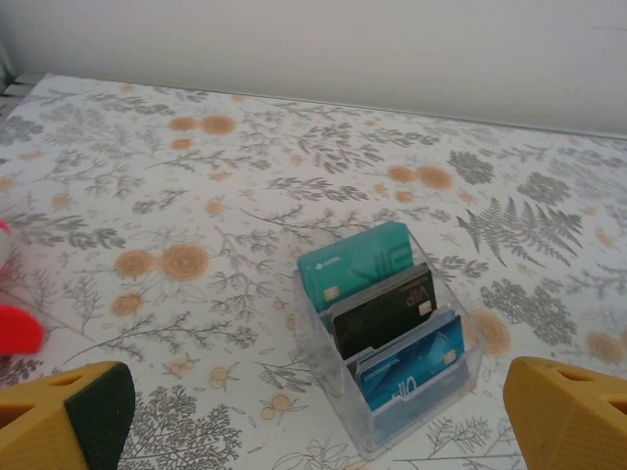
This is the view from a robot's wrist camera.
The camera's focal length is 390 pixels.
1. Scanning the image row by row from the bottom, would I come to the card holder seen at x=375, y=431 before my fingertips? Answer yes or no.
Yes.
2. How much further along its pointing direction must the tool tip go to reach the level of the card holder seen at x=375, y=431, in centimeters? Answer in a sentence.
Looking down the gripper's axis, the fingertips are behind the card holder seen at x=375, y=431 by 9.1 centimeters.
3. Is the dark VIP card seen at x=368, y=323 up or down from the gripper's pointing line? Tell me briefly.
You'd move down.
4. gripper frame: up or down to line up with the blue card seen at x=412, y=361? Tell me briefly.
It's down in the gripper's frame.
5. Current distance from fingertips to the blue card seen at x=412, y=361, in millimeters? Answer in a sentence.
The blue card seen at x=412, y=361 is located 180 millimeters from the end effector's fingertips.
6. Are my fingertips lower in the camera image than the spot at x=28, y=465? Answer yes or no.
No.
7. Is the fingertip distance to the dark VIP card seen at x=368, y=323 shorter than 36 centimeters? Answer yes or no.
yes
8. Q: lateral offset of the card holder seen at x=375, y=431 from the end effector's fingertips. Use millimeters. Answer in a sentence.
I need to move sideways to line up with the card holder seen at x=375, y=431, and the move is 37 millimeters to the right.
